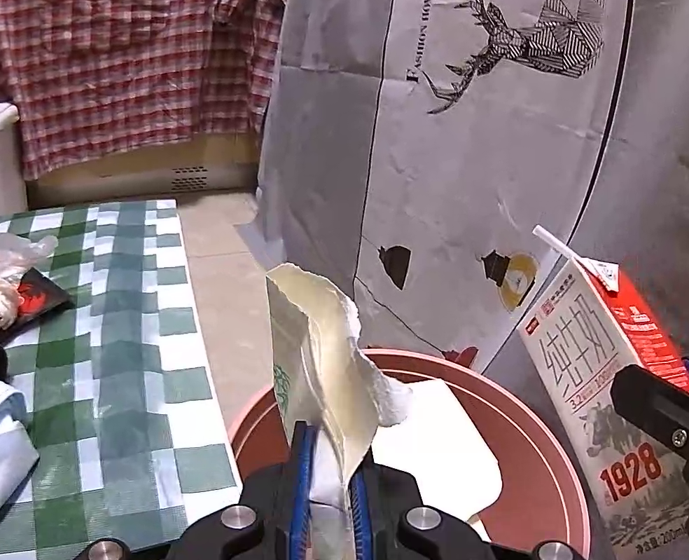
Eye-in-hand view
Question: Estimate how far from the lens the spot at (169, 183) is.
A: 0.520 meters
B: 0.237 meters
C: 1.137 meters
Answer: C: 1.137 meters

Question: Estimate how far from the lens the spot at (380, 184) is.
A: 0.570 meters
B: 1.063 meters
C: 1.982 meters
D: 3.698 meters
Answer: A: 0.570 meters

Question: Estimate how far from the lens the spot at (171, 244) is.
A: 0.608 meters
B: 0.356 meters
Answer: B: 0.356 meters

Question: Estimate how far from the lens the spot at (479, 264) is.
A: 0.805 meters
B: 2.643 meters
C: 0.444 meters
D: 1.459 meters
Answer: C: 0.444 meters

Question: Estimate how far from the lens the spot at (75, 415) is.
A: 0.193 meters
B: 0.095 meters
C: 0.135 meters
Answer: A: 0.193 meters

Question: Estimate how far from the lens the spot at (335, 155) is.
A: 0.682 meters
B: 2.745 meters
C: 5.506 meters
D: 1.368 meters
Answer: A: 0.682 meters

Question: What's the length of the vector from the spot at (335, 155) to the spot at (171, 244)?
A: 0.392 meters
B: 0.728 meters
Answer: A: 0.392 meters

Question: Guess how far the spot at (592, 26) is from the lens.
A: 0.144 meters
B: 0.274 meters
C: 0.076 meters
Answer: B: 0.274 meters

